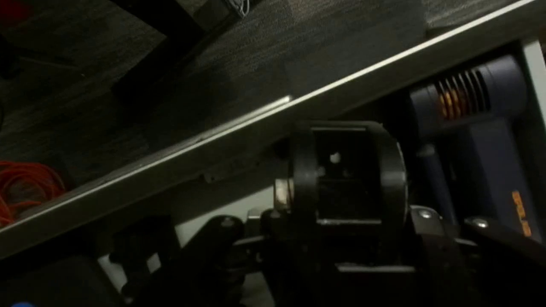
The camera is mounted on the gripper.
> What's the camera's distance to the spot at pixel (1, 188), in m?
Estimated at 1.047 m.
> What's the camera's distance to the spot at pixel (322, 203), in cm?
Maybe 13.4 cm.
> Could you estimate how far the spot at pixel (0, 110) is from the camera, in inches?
About 40.7 in from the camera.
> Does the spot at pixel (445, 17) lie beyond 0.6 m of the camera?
Yep
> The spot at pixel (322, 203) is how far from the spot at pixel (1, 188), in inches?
Looks like 51.5 in.
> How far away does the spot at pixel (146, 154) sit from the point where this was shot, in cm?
Somewhere near 105.7 cm.
